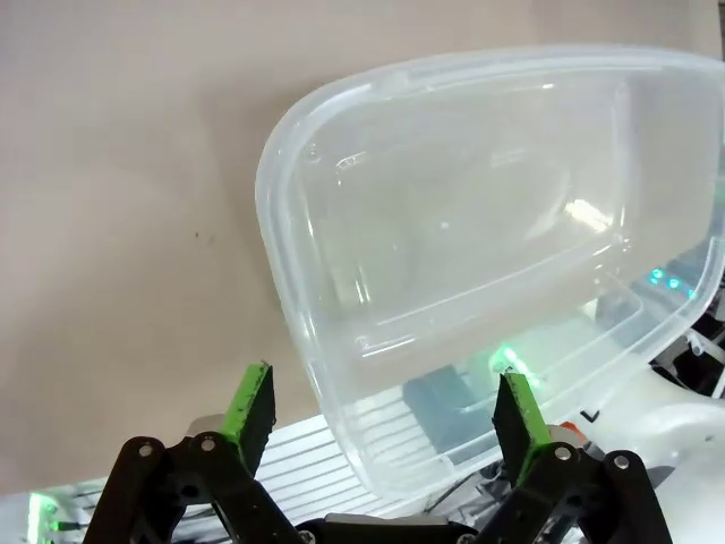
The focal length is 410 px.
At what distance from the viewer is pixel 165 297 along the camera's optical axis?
0.705 feet

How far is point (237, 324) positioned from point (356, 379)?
0.319 ft

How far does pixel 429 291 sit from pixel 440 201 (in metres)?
0.06

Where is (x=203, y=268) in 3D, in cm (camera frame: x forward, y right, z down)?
(21.6, -8.8, -0.5)

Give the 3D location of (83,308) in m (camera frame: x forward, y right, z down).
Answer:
(0.198, -0.161, 0.018)

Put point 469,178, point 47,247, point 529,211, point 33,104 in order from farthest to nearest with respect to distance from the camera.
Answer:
point 529,211 → point 469,178 → point 47,247 → point 33,104

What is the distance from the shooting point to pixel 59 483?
23.9 centimetres

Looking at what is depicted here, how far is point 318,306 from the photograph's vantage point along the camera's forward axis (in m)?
0.25

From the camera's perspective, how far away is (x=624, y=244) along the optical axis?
0.34 m

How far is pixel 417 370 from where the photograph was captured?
11.98 inches

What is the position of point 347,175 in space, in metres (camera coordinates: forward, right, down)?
(0.220, -0.008, -0.056)

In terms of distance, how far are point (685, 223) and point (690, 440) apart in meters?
0.24

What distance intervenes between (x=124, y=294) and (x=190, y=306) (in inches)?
1.59

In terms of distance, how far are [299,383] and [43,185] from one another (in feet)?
0.67

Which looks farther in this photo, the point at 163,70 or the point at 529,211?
the point at 529,211

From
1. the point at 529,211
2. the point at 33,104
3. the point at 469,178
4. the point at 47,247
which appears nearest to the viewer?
the point at 33,104

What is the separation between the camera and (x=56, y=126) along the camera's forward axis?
15.4 cm

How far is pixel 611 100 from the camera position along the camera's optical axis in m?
0.26

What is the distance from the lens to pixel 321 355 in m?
0.26

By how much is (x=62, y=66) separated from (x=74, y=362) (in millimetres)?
172

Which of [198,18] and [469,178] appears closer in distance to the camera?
[198,18]

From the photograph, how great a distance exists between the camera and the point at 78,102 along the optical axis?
0.15 m
